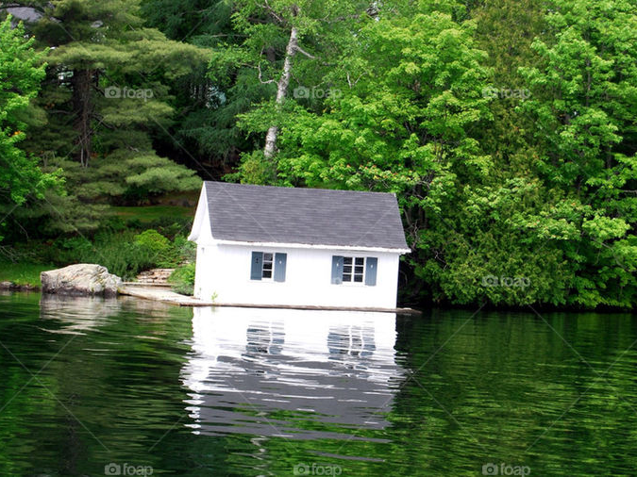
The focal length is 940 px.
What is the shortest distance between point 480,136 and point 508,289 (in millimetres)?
8815

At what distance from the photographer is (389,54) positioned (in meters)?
45.1

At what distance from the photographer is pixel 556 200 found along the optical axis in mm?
43766

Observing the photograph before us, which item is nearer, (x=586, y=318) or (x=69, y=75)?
(x=586, y=318)

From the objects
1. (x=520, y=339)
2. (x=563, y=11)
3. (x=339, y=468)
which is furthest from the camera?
(x=563, y=11)

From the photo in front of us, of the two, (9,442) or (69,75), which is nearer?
(9,442)

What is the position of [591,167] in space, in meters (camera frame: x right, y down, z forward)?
(13.05, -3.41, 45.47)

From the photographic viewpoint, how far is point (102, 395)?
15213 millimetres

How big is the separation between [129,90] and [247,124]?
6.06 m

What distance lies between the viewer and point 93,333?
23841 millimetres

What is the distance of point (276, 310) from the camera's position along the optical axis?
35.1 meters

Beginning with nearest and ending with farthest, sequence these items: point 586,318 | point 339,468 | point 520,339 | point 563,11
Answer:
point 339,468 → point 520,339 → point 586,318 → point 563,11

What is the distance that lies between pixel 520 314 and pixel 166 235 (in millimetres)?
18830

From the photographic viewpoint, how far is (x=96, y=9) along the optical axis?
45.0 meters

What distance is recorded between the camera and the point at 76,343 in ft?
70.4

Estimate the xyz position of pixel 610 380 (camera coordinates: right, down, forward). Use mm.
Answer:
(6259, 3050, 20398)

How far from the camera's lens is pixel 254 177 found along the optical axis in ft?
152

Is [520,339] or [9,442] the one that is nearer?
[9,442]

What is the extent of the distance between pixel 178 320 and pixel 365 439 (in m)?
16.5

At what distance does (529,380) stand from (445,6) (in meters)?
30.1

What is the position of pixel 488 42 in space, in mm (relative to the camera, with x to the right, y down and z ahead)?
(8343, -9622, 46556)

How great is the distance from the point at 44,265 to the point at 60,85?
11.4m

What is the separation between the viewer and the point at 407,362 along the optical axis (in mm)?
21264
